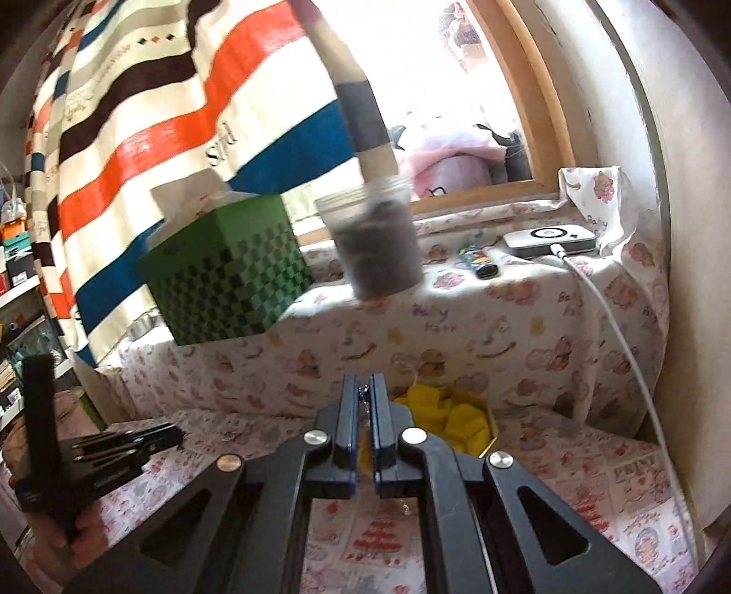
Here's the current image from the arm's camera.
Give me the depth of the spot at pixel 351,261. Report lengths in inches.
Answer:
Approx. 10.3 in
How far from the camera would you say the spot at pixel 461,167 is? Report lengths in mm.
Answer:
Approx. 356 mm
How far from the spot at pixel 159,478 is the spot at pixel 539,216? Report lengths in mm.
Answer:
Approx. 596 mm
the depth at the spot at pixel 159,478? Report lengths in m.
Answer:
Approx. 0.250 m
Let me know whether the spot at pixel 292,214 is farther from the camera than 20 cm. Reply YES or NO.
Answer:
YES
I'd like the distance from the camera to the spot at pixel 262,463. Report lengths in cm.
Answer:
Approx. 6.6 cm
